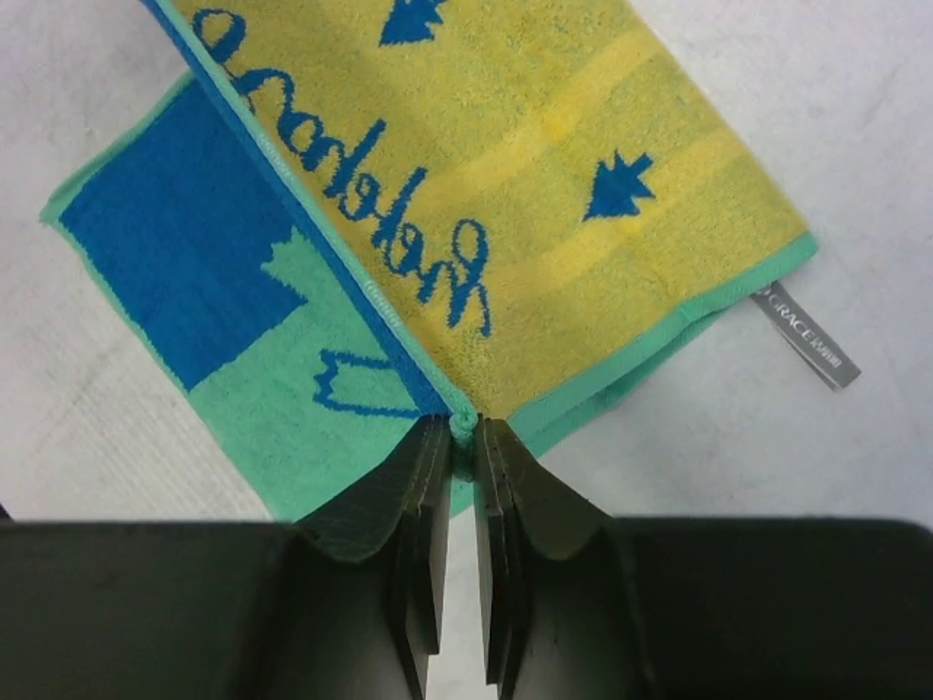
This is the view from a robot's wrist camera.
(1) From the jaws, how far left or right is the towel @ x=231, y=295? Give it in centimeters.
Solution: Best guess: 11.1 centimeters to the left.
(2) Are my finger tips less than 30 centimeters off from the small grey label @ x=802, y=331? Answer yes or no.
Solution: Yes.
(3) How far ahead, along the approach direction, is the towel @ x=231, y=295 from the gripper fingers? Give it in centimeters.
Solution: 11.8 centimeters in the pointing direction.
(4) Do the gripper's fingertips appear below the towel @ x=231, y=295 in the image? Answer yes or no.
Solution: Yes.
